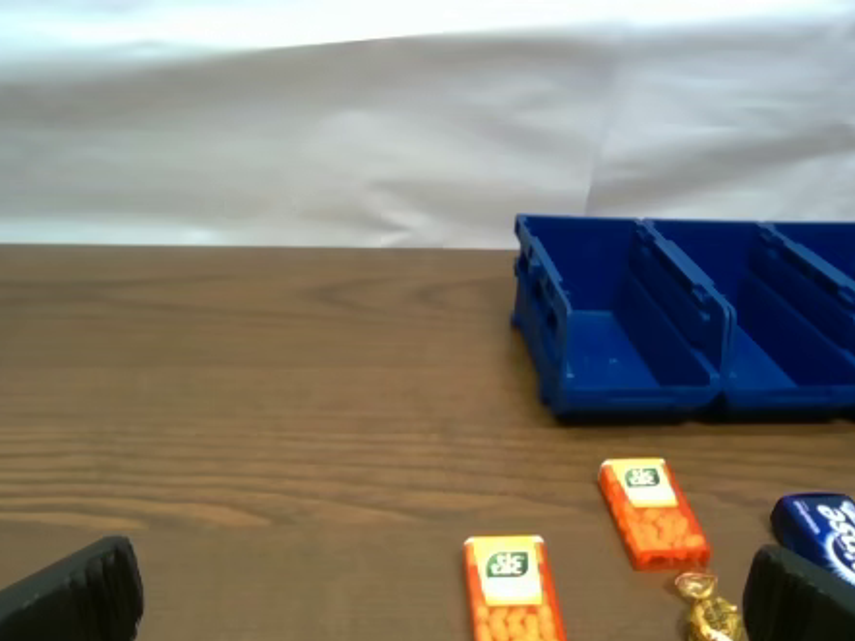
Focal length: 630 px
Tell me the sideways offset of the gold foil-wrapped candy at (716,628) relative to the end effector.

right: 11.6 centimetres

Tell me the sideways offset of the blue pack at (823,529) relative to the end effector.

right: 17.7 centimetres

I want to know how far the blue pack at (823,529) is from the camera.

29.6 centimetres

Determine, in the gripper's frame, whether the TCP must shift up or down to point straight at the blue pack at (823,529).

down

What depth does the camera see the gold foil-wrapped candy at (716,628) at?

26.8 centimetres

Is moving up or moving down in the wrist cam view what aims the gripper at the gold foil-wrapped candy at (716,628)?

down

